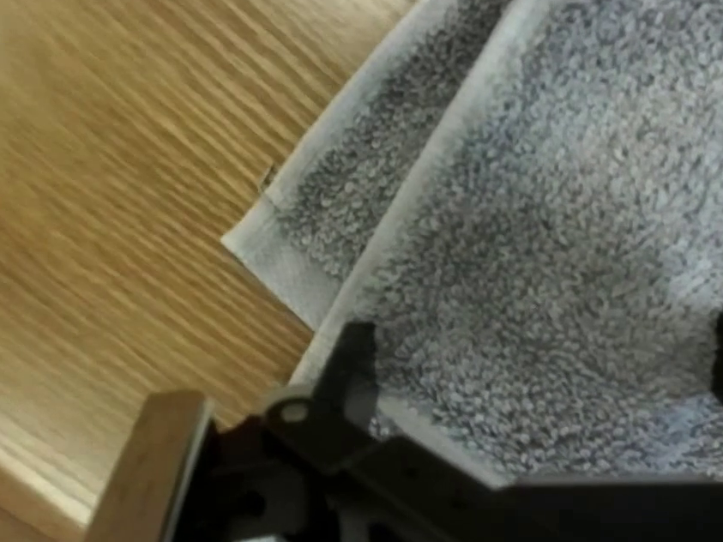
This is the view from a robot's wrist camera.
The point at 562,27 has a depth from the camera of 5.8 in.
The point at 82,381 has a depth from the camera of 7.9 in.
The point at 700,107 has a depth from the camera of 5.8 in.
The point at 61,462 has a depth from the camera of 8.1 in.
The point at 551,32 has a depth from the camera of 5.8 in.
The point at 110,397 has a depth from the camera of 7.9 in.
